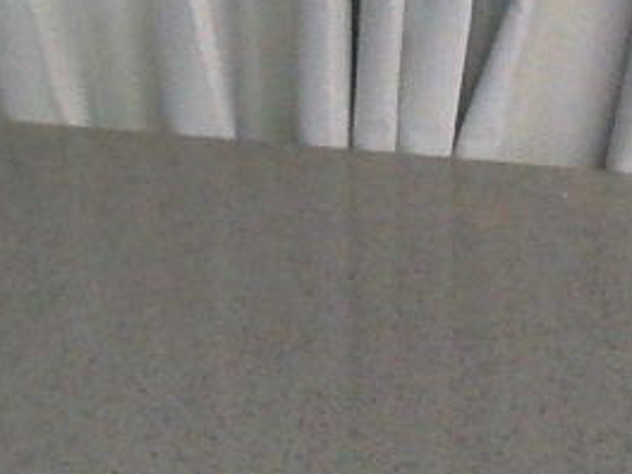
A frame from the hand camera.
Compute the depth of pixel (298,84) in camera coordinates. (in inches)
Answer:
26
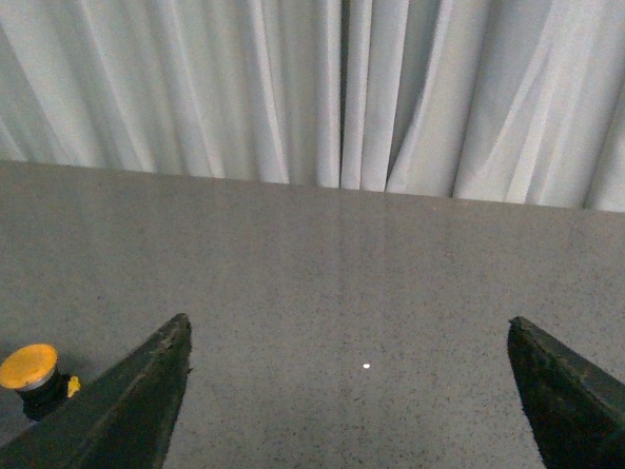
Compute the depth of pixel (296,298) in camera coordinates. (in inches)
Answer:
18
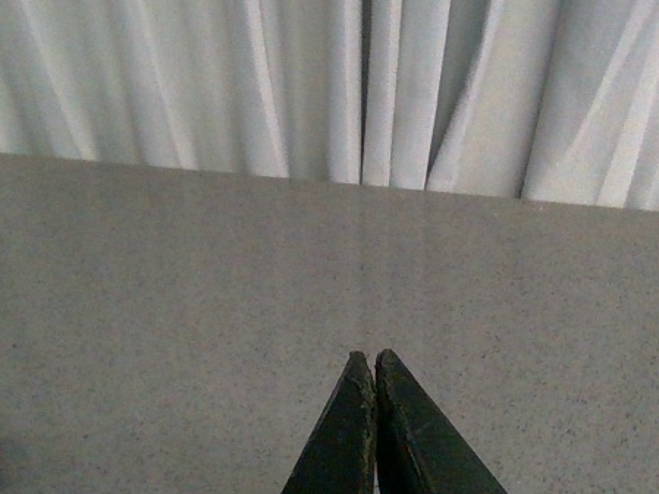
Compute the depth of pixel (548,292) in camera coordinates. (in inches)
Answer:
19
